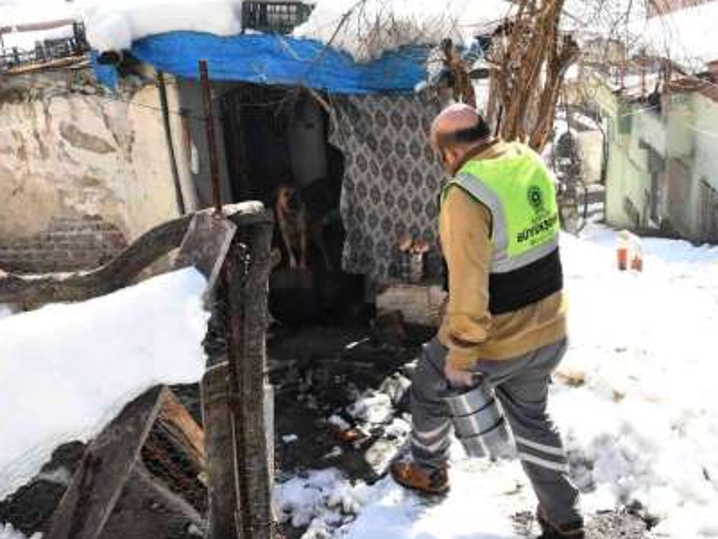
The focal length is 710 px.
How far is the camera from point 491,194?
2937mm

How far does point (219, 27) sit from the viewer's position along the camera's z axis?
5.81 meters

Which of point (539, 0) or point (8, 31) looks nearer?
point (539, 0)

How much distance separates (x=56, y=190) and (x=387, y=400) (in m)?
5.11

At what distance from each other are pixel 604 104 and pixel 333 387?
1859 cm

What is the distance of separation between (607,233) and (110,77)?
1822cm

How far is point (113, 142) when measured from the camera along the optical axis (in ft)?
24.6

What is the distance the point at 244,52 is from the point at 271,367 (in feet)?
8.66

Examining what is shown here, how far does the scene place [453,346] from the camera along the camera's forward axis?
3.07m

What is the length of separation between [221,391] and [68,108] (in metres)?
6.38

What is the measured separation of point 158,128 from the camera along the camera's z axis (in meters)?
7.02

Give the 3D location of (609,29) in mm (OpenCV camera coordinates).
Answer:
(2014, -1926, 5579)

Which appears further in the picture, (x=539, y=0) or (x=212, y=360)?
(x=539, y=0)

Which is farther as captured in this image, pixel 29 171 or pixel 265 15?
pixel 29 171

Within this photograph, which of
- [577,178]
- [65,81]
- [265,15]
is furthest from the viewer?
[577,178]

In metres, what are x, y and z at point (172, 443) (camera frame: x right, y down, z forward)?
(-0.78, 0.73, 3.01)

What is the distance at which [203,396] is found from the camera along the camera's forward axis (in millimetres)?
2350

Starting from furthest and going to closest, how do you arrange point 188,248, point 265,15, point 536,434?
point 265,15 > point 536,434 > point 188,248

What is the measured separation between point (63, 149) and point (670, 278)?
825cm

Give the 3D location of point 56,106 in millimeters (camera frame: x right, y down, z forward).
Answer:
(-3333, -1799, 7837)

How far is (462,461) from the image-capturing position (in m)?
3.98

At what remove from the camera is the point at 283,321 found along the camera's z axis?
7.29 meters

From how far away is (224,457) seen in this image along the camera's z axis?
2454 mm
